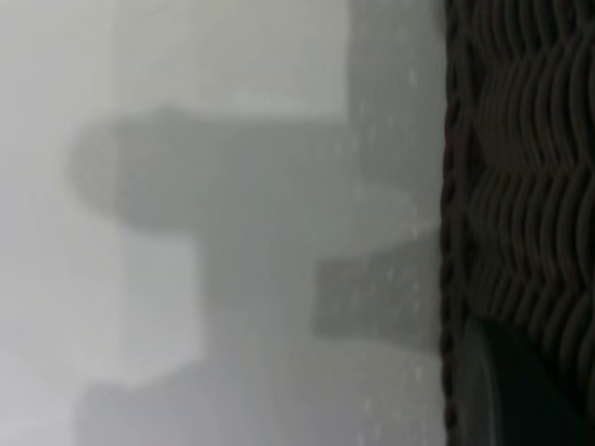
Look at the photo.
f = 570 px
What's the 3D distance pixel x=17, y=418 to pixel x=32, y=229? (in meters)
0.055 m.

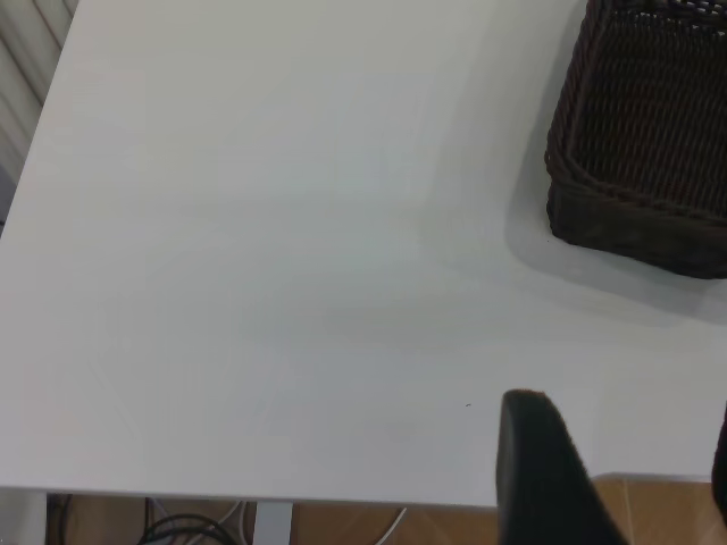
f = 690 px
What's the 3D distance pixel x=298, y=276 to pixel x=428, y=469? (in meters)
0.170 m.

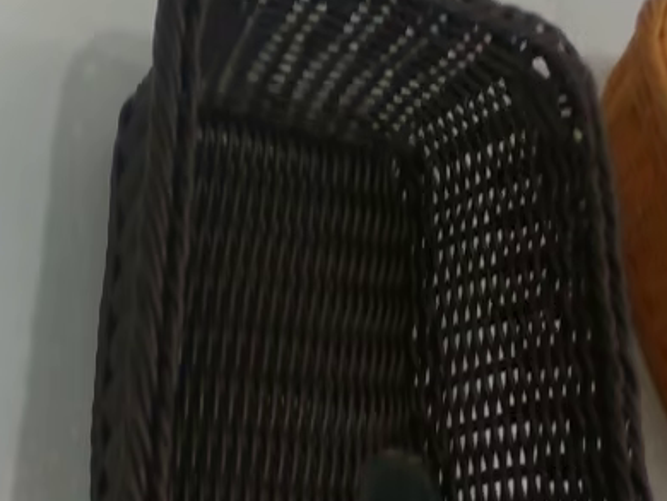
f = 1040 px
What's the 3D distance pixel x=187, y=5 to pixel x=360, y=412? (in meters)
0.180 m.

